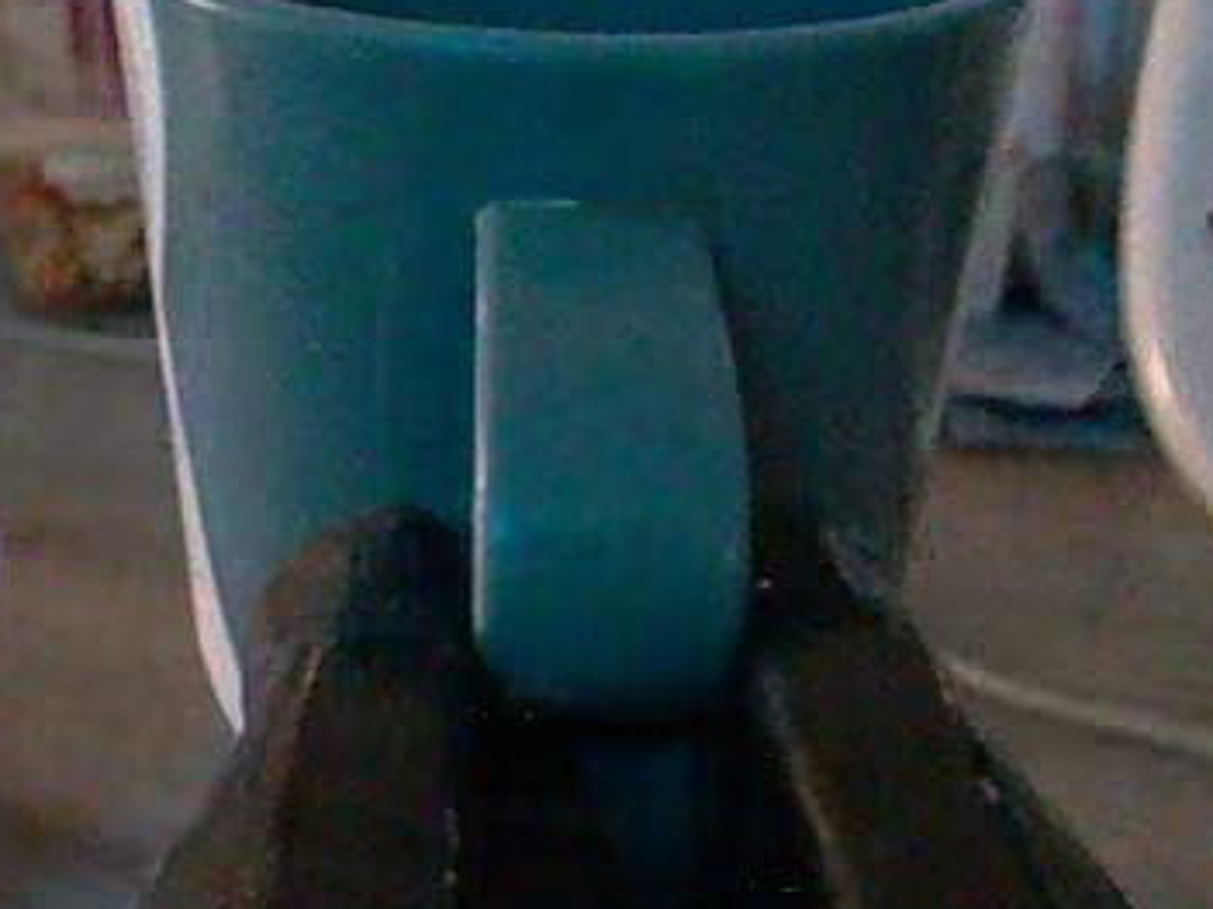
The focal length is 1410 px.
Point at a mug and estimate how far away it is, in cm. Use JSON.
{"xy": [561, 177], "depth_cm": 9.0}
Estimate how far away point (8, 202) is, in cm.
51.3
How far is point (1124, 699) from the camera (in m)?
0.309
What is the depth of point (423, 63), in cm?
8.9
